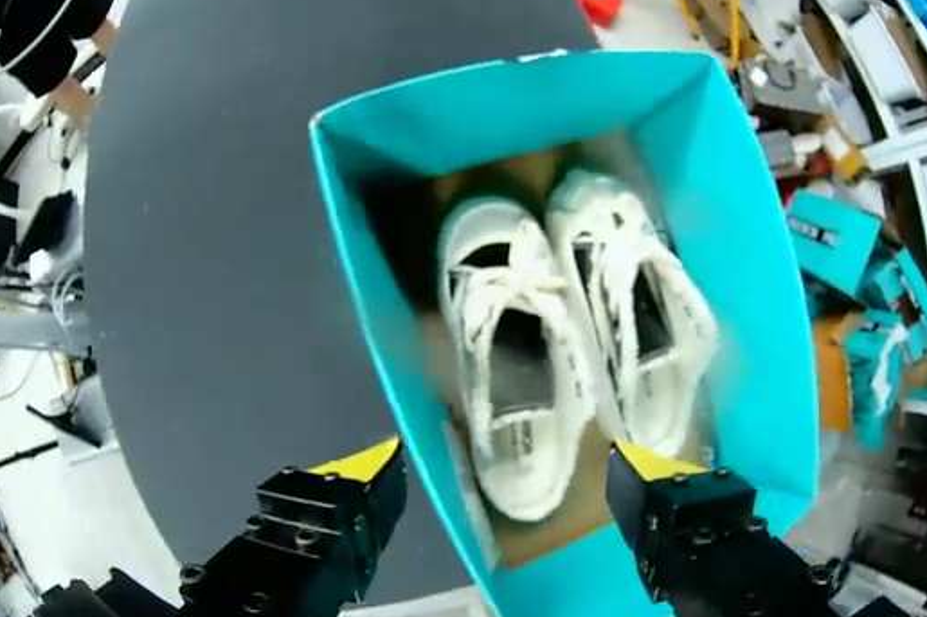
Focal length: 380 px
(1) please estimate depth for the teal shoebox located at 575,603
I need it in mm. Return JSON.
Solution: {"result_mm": 257}
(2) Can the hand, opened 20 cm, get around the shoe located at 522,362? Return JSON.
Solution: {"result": true}
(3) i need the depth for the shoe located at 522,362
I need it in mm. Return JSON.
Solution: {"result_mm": 284}
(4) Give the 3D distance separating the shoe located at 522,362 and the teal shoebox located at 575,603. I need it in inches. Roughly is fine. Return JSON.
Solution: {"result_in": 9}
